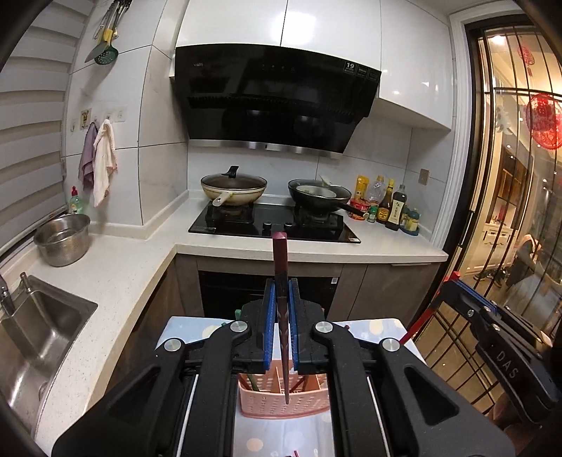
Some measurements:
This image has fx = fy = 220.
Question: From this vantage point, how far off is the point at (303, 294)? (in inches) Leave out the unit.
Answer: 35.6

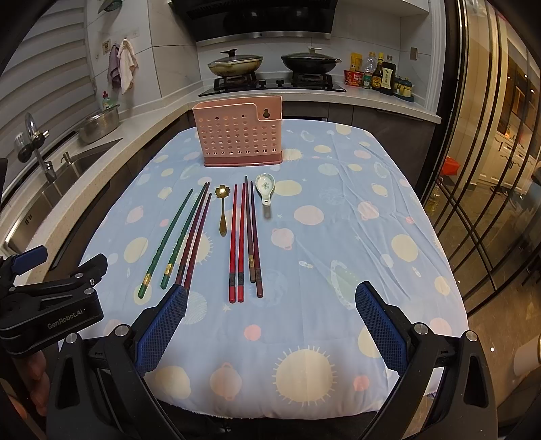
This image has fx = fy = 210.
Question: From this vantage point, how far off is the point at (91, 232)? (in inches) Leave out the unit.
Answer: 15.4

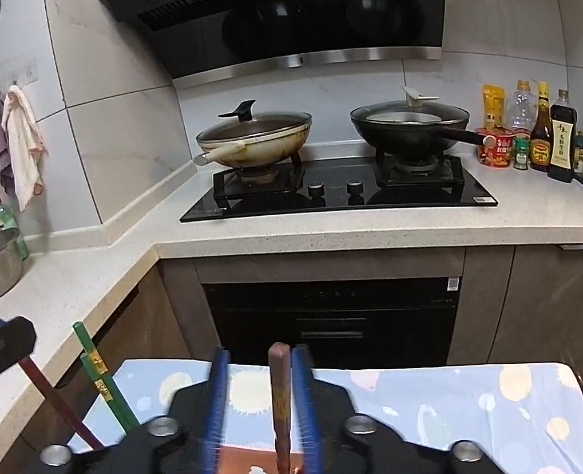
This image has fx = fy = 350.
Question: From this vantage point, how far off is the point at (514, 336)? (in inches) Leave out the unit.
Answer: 28.9

